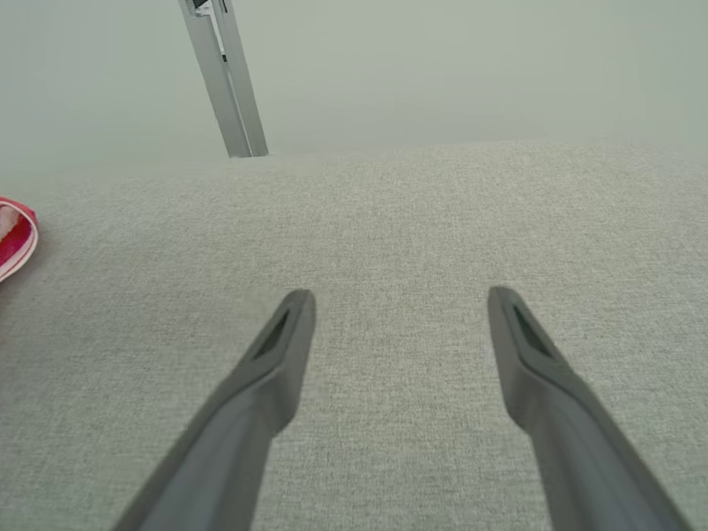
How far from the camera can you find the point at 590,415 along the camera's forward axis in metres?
0.07

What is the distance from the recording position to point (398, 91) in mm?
717

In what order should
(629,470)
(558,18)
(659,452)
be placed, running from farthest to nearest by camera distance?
1. (558,18)
2. (659,452)
3. (629,470)

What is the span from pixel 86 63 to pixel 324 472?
2.613 ft

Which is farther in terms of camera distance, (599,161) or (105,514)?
(599,161)

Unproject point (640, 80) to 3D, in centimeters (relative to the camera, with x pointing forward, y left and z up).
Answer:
(68.4, -47.9, 31.0)

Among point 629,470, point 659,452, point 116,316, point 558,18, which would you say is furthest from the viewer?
point 558,18

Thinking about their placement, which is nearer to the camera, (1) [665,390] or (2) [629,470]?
(2) [629,470]

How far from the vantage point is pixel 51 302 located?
0.27m

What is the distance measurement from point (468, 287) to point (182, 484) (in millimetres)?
204

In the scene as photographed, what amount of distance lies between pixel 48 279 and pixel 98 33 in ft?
1.89

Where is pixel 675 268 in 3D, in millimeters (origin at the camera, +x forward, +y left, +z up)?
(239, -188, -2)

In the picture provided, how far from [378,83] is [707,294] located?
60.1cm

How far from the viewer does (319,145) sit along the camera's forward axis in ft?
2.54

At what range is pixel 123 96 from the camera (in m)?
0.74

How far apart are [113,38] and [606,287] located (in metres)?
0.78

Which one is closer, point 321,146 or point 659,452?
point 659,452

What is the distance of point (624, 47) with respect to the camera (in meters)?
0.66

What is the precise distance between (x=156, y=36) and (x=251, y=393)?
77.5 centimetres

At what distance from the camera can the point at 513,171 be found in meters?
0.36

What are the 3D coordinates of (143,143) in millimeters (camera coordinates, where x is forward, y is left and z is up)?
(792, 374, 217)

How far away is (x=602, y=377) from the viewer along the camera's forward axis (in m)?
0.19

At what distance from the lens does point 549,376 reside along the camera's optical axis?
0.08 metres
